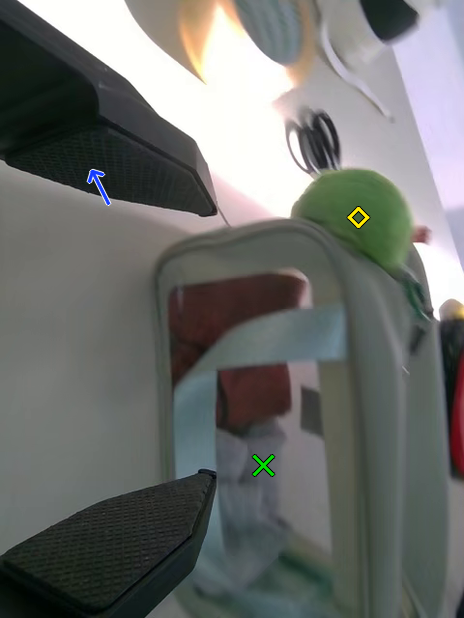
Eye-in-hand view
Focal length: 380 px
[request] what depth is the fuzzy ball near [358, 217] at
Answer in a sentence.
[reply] The depth is 16.2cm.
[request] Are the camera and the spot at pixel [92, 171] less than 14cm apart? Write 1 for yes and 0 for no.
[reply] 1
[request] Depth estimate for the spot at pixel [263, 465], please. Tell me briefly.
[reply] Close to 25.9cm.
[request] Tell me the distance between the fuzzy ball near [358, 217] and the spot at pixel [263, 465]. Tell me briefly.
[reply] Best guess: 17.9cm.
